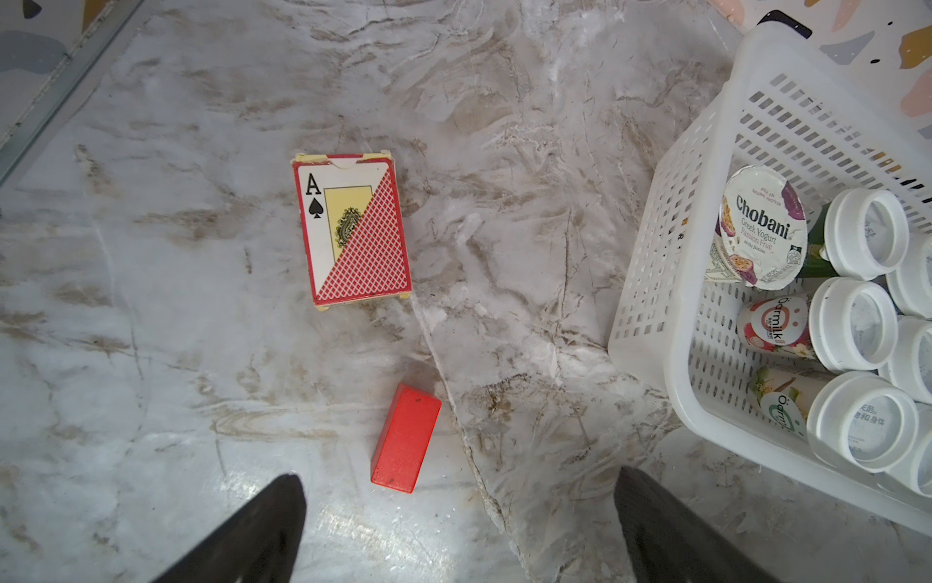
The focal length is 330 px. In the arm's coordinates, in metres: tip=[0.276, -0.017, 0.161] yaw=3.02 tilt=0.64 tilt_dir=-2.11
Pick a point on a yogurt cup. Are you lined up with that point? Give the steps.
Yogurt cup: pixel (833, 326)
Going straight down, the gripper lands at: (408, 408)
Gap right in the picture ~ 0.303 m
Gap up in the picture ~ 0.048 m
Picture right, in the arm's axes = (cos(yaw), sin(yaw)) = (cos(3.02), sin(3.02)) = (-0.993, 0.121)
Picture up, in the arm's axes = (-sin(yaw), cos(yaw)) = (-0.121, -0.993)
Move = gap right * picture right + gap up * picture up = 0.303 * (-0.993, 0.121) + 0.048 * (-0.121, -0.993) = (-0.307, -0.011) m
Target = tip + move = (0.276, -0.017) + (-0.307, -0.011) = (-0.031, -0.028) m
Length of the move = sqrt((-0.307)**2 + (-0.011)**2) = 0.307 m
Lined up (within 0.02 m)? 0.307 >= 0.02, so no
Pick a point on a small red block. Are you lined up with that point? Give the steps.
Small red block: pixel (406, 432)
Going straight down, the gripper lands at: (408, 408)
Gap right in the picture ~ -0.001 m
Gap up in the picture ~ -0.013 m
Picture right, in the arm's axes = (cos(yaw), sin(yaw)) = (cos(3.02), sin(3.02)) = (-0.993, 0.121)
Picture up, in the arm's axes = (-sin(yaw), cos(yaw)) = (-0.121, -0.993)
Move = gap right * picture right + gap up * picture up = -0.001 * (-0.993, 0.121) + (-0.013) * (-0.121, -0.993) = (0.003, 0.013) m
Target = tip + move = (0.276, -0.017) + (0.003, 0.013) = (0.279, -0.004) m
Length of the move = sqrt(0.003**2 + 0.013**2) = 0.013 m
Lined up (within 0.02 m)? 0.013 < 0.02, so yes
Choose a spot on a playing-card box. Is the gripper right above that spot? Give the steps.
Playing-card box: pixel (347, 187)
Going straight down, the gripper lands at: (408, 408)
Gap right in the picture ~ -0.041 m
Gap up in the picture ~ 0.137 m
Picture right, in the arm's axes = (cos(yaw), sin(yaw)) = (cos(3.02), sin(3.02)) = (-0.993, 0.121)
Picture up, in the arm's axes = (-sin(yaw), cos(yaw)) = (-0.121, -0.993)
Move = gap right * picture right + gap up * picture up = -0.041 * (-0.993, 0.121) + 0.137 * (-0.121, -0.993) = (0.024, -0.141) m
Target = tip + move = (0.276, -0.017) + (0.024, -0.141) = (0.300, -0.158) m
Length of the move = sqrt(0.024**2 + (-0.141)**2) = 0.143 m
Lined up (within 0.02 m)? 0.143 >= 0.02, so no
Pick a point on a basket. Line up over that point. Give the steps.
Basket: pixel (791, 118)
Going straight down, the gripper lands at: (408, 408)
Gap right in the picture ~ 0.264 m
Gap up in the picture ~ 0.188 m
Picture right, in the arm's axes = (cos(yaw), sin(yaw)) = (cos(3.02), sin(3.02)) = (-0.993, 0.121)
Picture up, in the arm's axes = (-sin(yaw), cos(yaw)) = (-0.121, -0.993)
Move = gap right * picture right + gap up * picture up = 0.264 * (-0.993, 0.121) + 0.188 * (-0.121, -0.993) = (-0.285, -0.155) m
Target = tip + move = (0.276, -0.017) + (-0.285, -0.155) = (-0.009, -0.172) m
Length of the move = sqrt((-0.285)**2 + (-0.155)**2) = 0.324 m
Lined up before moving (within 0.02 m)? 0.324 >= 0.02, so no
